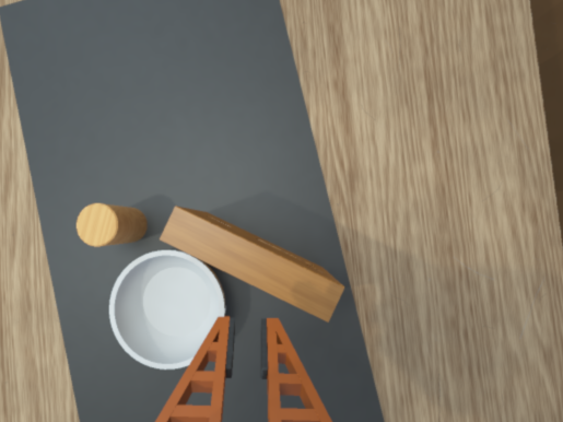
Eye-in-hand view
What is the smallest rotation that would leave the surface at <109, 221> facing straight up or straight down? 2°
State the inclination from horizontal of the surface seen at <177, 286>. 0°
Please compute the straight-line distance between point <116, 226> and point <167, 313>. 8.7 cm
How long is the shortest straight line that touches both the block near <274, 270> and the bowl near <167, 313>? 1.1 cm
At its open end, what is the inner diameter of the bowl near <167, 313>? 7.8 cm
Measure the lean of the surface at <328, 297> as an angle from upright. 90°
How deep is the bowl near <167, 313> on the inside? 2.5 cm
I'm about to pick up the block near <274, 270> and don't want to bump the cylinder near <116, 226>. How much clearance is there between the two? 4.0 cm
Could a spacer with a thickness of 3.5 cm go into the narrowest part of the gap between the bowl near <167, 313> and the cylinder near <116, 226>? no
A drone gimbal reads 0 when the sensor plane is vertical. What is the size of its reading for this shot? 87°
